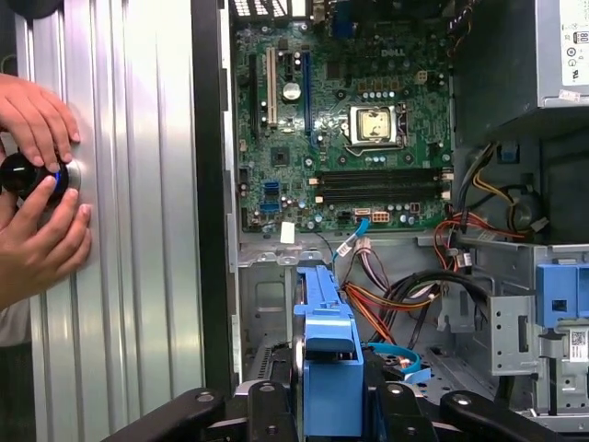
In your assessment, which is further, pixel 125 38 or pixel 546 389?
pixel 125 38

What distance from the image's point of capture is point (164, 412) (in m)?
0.10

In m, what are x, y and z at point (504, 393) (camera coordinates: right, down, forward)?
(0.171, 0.136, 0.292)

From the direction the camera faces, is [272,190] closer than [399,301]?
No

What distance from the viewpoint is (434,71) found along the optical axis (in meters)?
0.41

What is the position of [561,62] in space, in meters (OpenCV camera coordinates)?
(0.202, -0.123, 0.272)

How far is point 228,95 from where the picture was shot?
0.890 feet

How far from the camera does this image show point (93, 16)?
43.6 cm

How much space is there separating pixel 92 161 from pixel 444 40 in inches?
17.20

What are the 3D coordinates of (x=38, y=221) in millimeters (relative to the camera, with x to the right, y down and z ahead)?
(-282, -4, 396)

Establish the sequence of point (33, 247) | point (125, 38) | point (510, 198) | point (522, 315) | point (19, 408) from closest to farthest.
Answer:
point (522, 315), point (510, 198), point (33, 247), point (125, 38), point (19, 408)

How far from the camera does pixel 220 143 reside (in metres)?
0.26

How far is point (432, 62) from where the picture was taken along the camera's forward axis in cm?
41.0

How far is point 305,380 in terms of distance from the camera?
0.411ft

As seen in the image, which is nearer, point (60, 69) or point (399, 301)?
point (399, 301)

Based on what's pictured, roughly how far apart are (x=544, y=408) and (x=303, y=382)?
0.26 m

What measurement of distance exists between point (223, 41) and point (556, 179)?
0.37 meters

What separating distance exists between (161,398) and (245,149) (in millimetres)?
317

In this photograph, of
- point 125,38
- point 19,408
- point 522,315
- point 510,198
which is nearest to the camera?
point 522,315

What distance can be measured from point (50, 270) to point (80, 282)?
38 millimetres

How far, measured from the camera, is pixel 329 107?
41.4 centimetres

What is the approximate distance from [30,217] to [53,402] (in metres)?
0.23

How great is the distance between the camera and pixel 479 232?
1.233 feet
